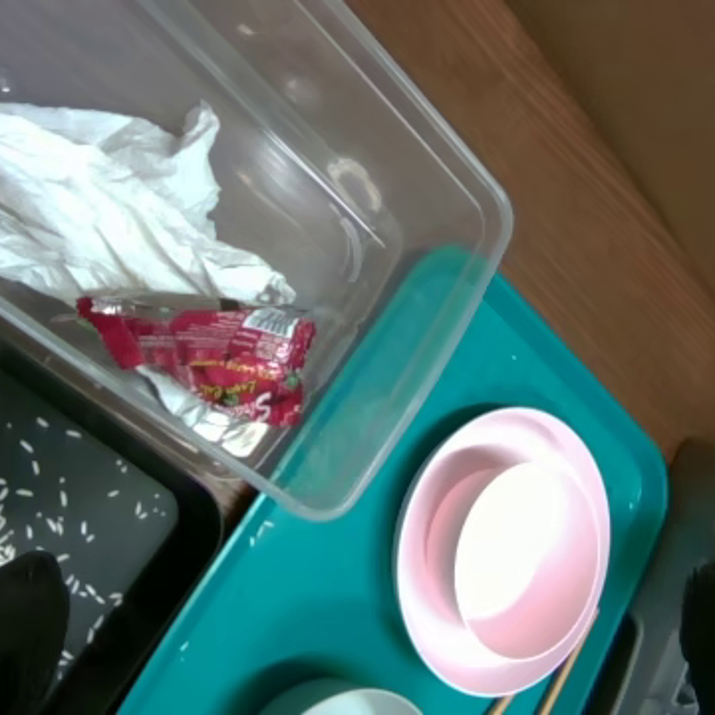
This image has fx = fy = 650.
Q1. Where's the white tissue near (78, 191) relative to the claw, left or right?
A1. left

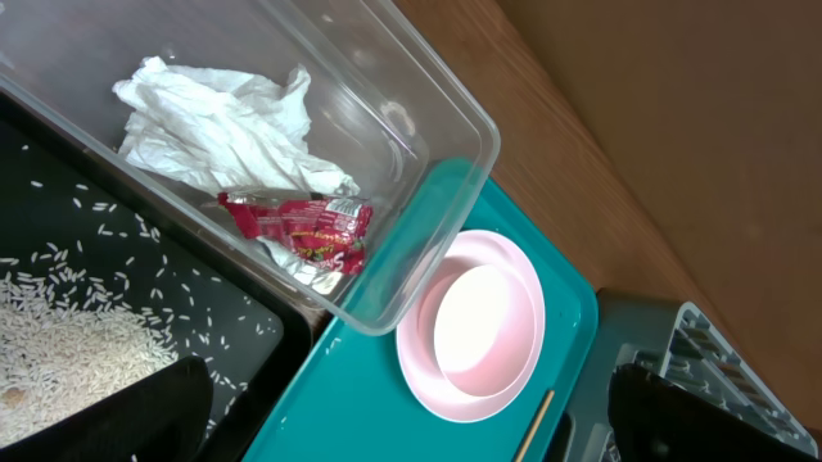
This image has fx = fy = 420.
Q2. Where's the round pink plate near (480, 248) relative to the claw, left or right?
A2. right

